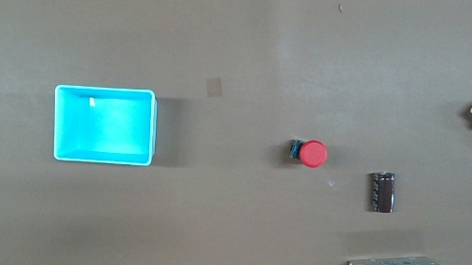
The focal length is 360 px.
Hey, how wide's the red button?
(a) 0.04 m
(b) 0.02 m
a
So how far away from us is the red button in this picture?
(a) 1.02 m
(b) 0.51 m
b
